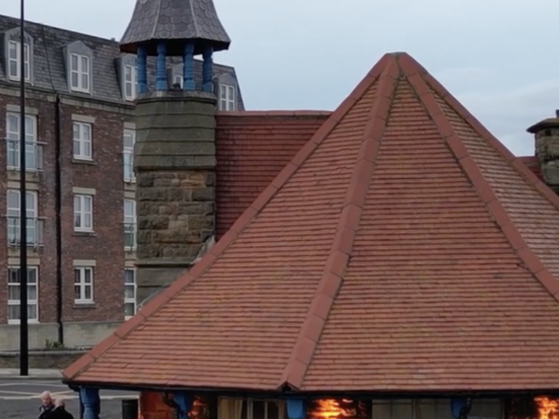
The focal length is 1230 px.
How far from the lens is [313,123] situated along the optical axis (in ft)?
64.6

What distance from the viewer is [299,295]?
13993 mm

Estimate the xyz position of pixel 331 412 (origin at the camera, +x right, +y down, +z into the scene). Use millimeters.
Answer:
(572, 2210, 13368)

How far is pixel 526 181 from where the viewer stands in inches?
631

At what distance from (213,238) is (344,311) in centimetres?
546

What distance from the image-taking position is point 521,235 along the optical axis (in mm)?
14335

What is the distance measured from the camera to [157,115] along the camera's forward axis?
743 inches

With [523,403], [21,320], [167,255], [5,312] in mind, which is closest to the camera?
[523,403]

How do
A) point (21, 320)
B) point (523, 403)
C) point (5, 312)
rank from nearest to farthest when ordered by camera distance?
point (523, 403) → point (21, 320) → point (5, 312)

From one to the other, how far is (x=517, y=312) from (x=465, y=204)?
1846 millimetres

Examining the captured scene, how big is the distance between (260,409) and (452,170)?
3.77 meters

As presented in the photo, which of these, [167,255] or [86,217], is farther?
[86,217]

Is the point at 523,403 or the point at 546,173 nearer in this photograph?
the point at 523,403

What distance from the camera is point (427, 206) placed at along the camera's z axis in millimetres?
14794

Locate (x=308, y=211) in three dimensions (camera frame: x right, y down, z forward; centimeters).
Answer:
(37, 3, 1541)

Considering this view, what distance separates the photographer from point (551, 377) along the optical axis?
41.0ft

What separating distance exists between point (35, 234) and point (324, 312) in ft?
114

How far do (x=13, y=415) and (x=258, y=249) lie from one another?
13039 millimetres

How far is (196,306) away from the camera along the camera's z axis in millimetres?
14622

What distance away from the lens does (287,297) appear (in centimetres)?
1405

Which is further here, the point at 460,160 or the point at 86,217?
the point at 86,217

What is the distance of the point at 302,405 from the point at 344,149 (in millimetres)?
4499

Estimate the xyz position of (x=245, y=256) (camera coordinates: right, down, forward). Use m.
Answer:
(-0.41, 0.58, 15.19)
